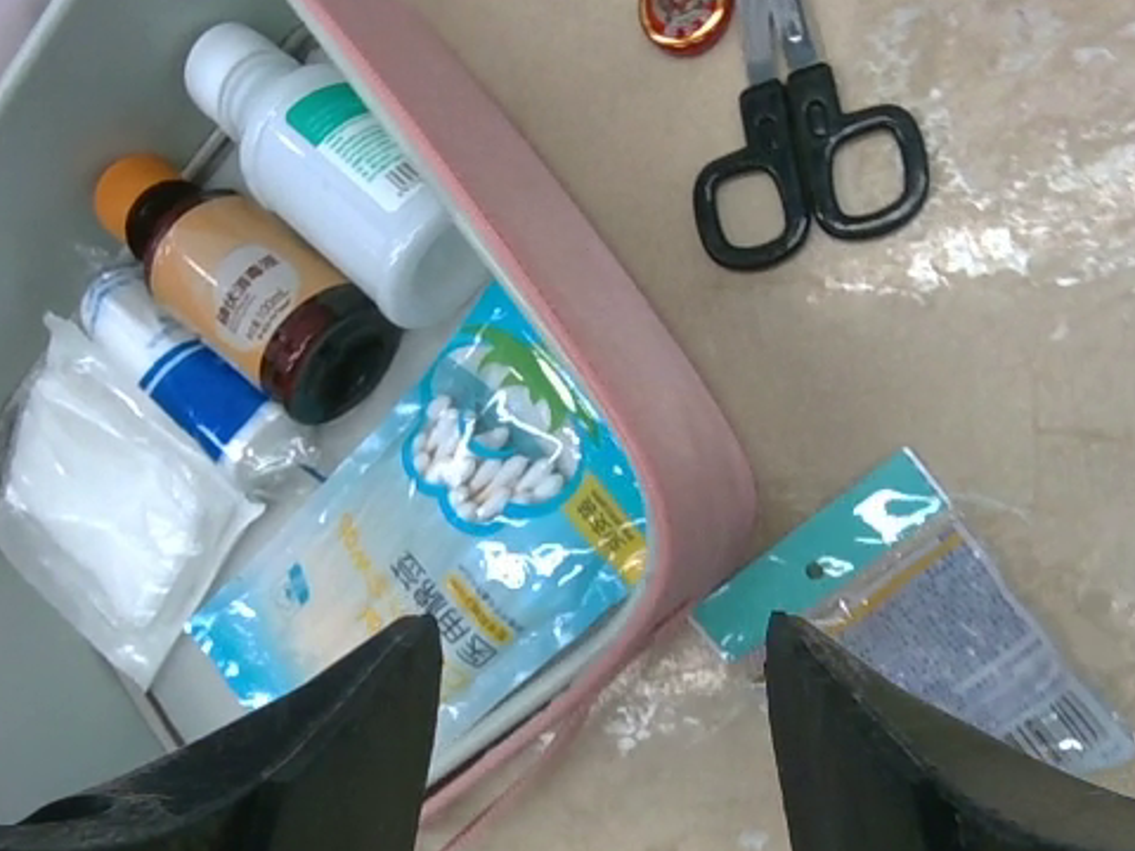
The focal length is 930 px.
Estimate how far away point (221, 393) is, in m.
0.287
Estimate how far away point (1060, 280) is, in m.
0.234
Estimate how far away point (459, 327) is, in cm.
27.4
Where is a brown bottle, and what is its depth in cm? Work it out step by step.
Pixel: (223, 263)
Edges: (111, 167), (370, 392)
Apparent size = sqrt((370 - 111)**2 + (392 - 167)**2) = 343 px
True size ~ 10.4 cm
Distance from the camera = focal length * true size / apparent size = 930 * 10.4 / 343 = 28.2 cm
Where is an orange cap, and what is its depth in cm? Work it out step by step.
Pixel: (128, 176)
Edges: (101, 221), (159, 156)
Apparent size = sqrt((159 - 101)**2 + (221 - 156)**2) = 87 px
True size ~ 2.8 cm
Distance from the camera = focal length * true size / apparent size = 930 * 2.8 / 87 = 29.9 cm
